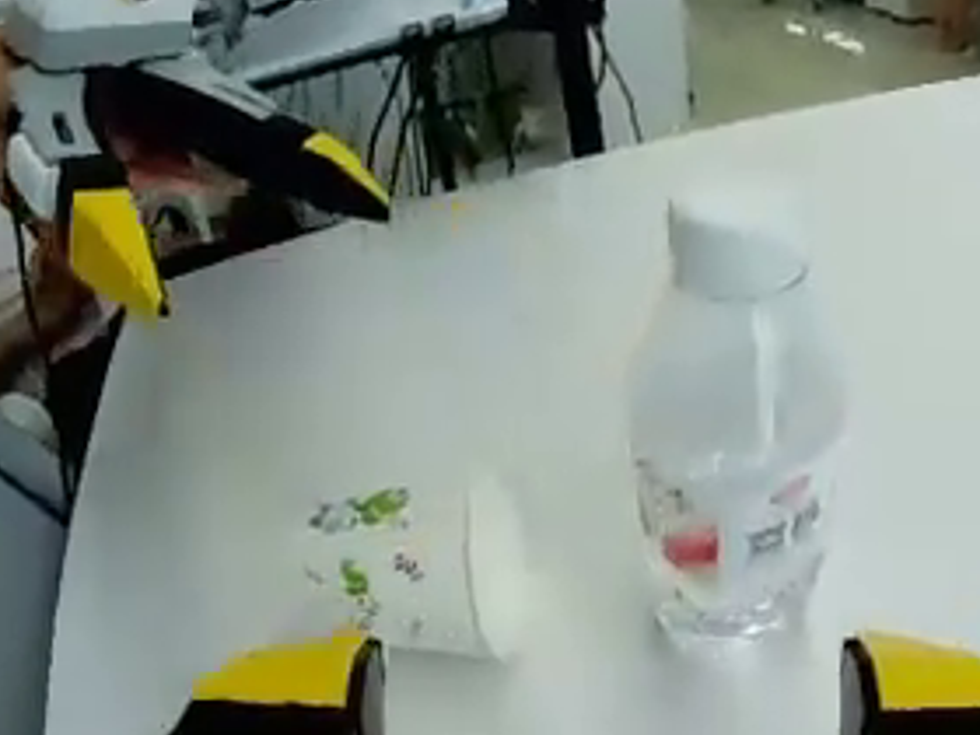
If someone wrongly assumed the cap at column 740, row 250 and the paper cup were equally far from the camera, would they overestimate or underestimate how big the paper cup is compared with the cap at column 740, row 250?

Underestimate.

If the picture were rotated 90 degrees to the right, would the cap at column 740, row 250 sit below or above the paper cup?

Below.

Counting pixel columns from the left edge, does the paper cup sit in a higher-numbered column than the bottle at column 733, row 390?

No.

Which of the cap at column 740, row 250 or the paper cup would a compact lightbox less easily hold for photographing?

The paper cup.

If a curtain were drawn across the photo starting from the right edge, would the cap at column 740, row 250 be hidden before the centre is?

Yes.

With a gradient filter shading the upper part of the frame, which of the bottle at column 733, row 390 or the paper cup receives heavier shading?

The bottle.

